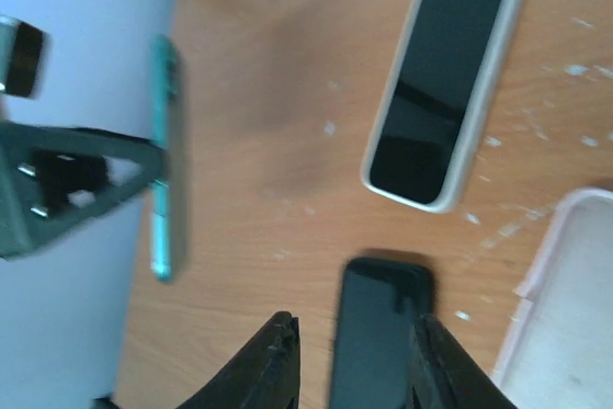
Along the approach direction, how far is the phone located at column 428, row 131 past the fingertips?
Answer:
Ignoring sideways offset, the phone located at column 428, row 131 is ahead of the fingertips along the tool axis by 18 cm.
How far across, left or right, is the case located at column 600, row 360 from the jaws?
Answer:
To line the gripper up with the case located at column 600, row 360, it needs to move 11 cm right.
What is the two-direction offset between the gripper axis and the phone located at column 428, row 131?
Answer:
Aligning the claw with the phone located at column 428, row 131 in the end effector's frame takes 4 cm right and 2 cm down.
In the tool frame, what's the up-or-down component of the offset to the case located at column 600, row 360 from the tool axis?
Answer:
Looking through the wrist camera, the vertical separation between the gripper's forward line and the case located at column 600, row 360 is 9 cm down.
